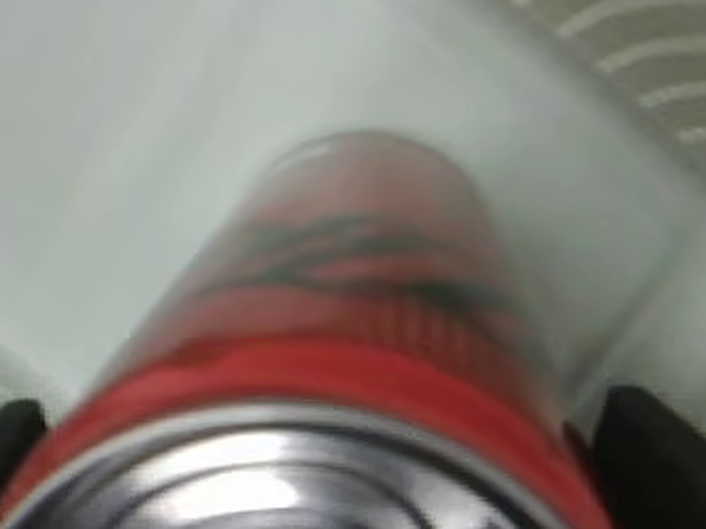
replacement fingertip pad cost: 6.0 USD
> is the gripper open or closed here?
Open, dark tips are well apart
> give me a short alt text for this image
Blurry close-up of a red can
> What distance separates the spot at 681,147 from the camera?
19.7 cm
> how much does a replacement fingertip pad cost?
6.0 USD
> How far is the spot at 43,183 located from the point located at 77,156?
1.0 cm
> At what distance from the camera does the spot at 217,406 appear?
7.7 cm
> From the camera's point of view, which is nearer: the point located at 77,156 or the spot at 694,510?
The spot at 694,510
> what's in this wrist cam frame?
A blurry close-up of a red cylindrical can with dark markings and a shiny metal end, over a pale tiled surface with dark shapes at the lower left and right edges.
